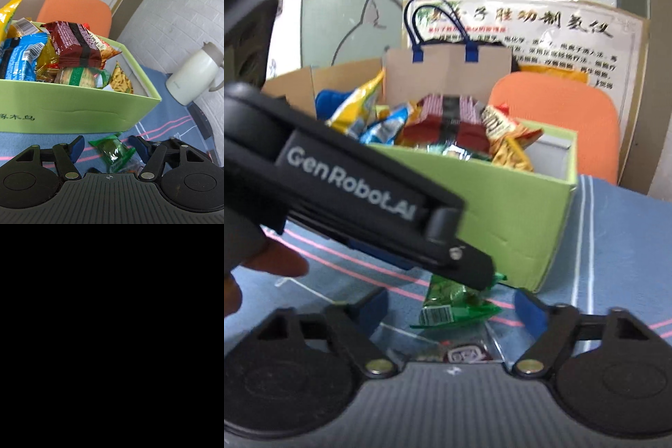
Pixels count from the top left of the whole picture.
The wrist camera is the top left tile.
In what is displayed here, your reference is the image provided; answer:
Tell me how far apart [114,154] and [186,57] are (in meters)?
0.583

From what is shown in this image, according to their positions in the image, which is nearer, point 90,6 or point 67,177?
point 67,177

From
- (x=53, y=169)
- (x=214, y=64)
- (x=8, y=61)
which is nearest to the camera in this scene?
(x=8, y=61)

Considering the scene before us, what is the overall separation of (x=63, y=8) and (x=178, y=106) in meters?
0.616

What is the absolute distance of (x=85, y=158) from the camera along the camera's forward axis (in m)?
0.164

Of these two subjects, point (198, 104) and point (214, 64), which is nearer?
point (214, 64)

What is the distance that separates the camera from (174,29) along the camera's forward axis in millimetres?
531

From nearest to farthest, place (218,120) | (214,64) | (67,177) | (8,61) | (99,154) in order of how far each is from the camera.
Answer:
(67,177) < (8,61) < (99,154) < (214,64) < (218,120)

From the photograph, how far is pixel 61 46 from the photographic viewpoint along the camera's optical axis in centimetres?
11.4

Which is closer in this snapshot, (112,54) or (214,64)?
(112,54)

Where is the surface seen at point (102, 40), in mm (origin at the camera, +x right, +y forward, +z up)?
(-16, 187, 116)

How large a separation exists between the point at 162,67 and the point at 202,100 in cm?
28.2

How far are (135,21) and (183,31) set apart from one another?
436 mm

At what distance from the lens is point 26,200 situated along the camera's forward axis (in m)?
0.037

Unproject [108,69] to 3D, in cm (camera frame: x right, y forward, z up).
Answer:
(-0.7, 27.6, 9.4)

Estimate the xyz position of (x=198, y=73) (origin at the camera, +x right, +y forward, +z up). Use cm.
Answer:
(29.8, 35.8, 13.0)

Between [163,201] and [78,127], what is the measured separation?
0.138 metres

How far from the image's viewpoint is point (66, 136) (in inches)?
6.68

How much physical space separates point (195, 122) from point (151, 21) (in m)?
0.670

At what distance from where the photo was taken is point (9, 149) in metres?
0.117

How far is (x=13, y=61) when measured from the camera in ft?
0.290

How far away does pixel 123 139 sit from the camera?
8.46 inches

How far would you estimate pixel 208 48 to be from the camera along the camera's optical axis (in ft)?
1.027
